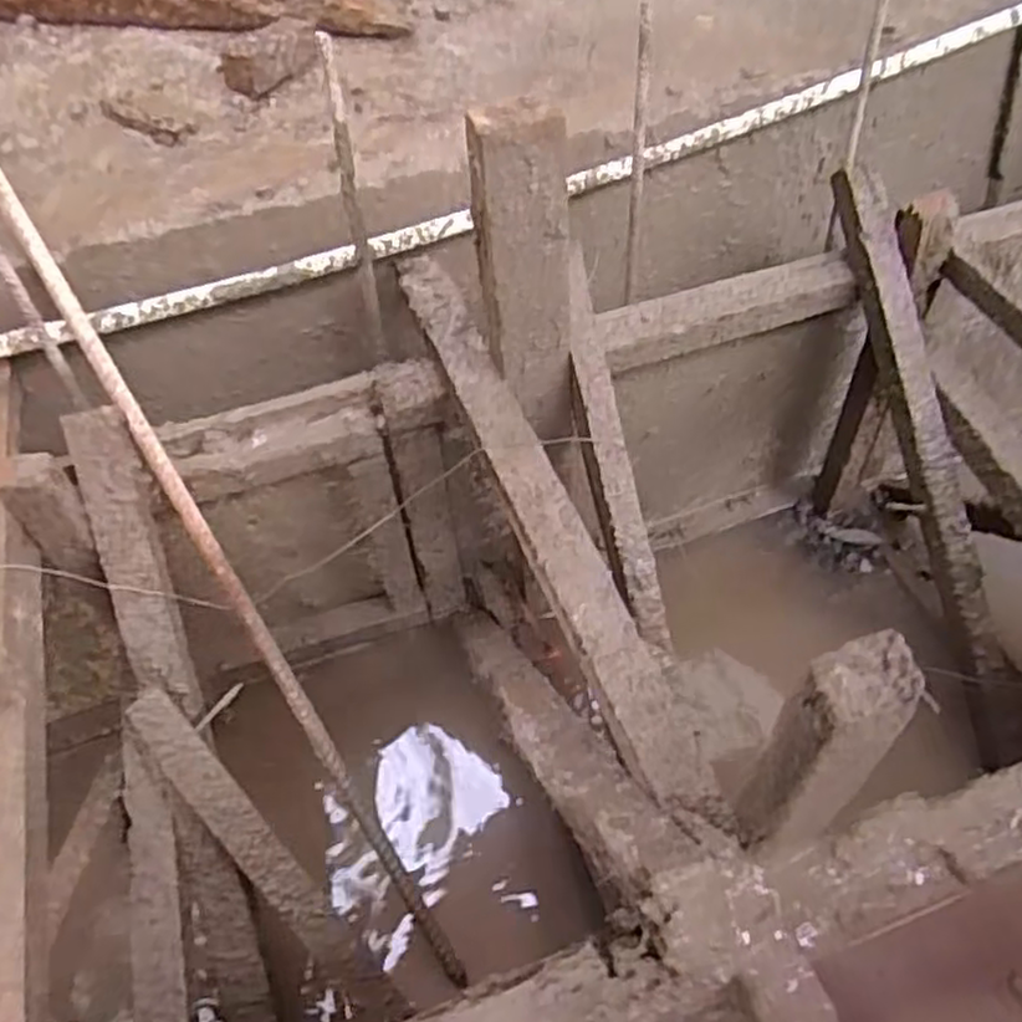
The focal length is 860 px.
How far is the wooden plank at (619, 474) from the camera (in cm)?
85.7
